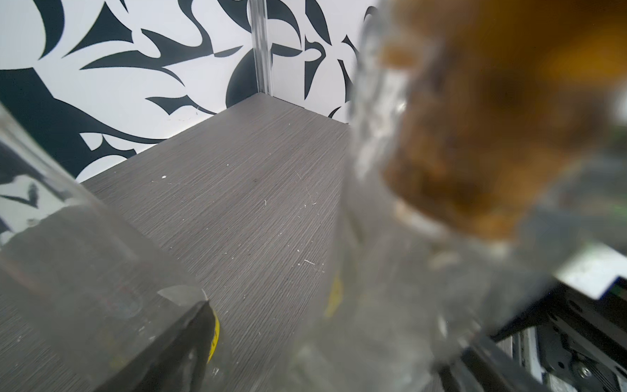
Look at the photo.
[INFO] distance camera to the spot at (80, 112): 423 millimetres
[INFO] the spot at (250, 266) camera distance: 349 millimetres
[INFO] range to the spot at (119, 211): 404 millimetres
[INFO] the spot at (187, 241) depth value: 371 millimetres
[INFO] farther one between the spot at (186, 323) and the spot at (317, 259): The spot at (317, 259)
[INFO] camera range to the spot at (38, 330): 287 millimetres
